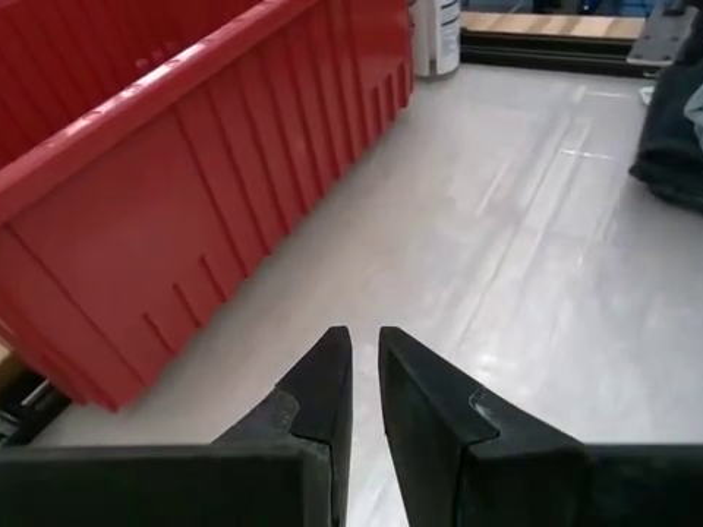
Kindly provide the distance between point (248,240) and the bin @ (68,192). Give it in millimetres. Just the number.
181

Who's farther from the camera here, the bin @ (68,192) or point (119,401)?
point (119,401)

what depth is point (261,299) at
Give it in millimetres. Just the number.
448

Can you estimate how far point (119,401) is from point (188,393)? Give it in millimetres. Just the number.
61

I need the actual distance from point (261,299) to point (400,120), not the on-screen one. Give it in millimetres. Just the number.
334

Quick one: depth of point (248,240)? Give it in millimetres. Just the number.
419

